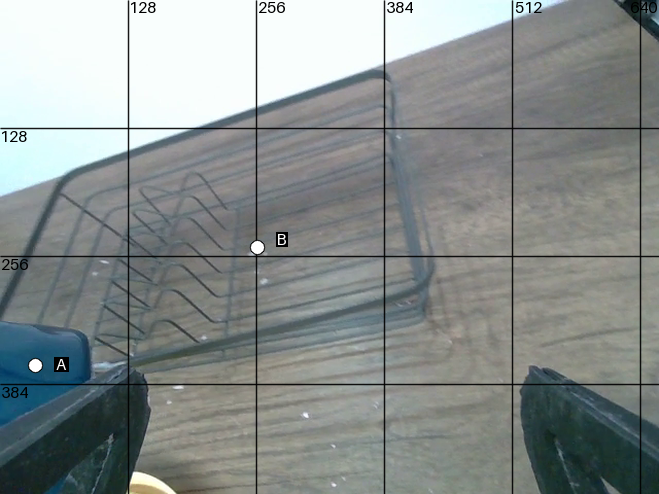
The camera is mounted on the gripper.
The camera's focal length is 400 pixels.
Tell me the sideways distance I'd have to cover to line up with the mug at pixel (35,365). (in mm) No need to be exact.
121 to the left
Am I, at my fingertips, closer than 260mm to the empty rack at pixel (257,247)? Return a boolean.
false
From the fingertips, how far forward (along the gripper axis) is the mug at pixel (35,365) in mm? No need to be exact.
53
